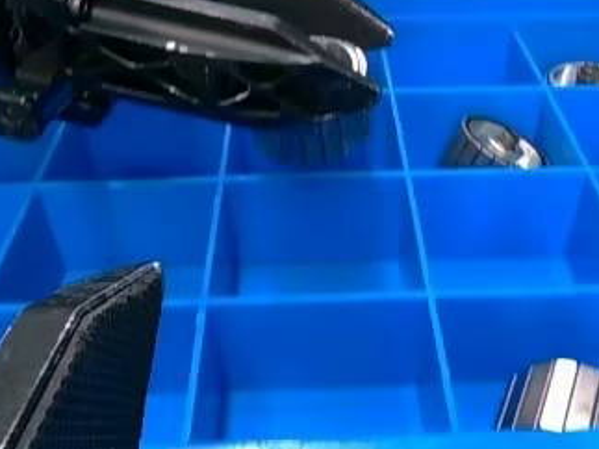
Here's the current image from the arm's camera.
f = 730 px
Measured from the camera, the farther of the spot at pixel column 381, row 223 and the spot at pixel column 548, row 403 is the spot at pixel column 381, row 223.
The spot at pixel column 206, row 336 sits 0.170 metres from the camera.
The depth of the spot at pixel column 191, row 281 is 0.216 metres.
